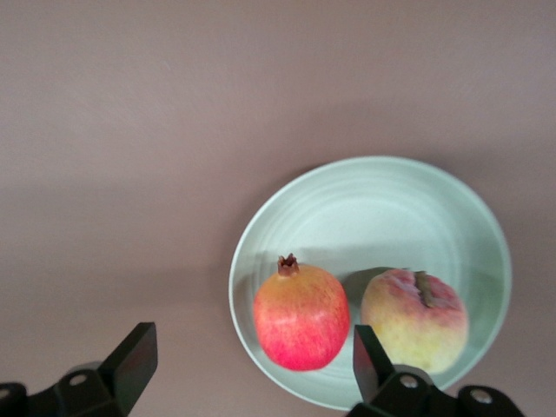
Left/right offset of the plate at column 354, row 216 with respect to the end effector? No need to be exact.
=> Just about 8 centimeters right.
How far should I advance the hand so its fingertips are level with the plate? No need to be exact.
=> Estimated 13 centimeters.
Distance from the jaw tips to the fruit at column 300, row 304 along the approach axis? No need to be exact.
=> Approx. 7 centimeters.
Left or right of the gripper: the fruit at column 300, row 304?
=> Right, no doubt.
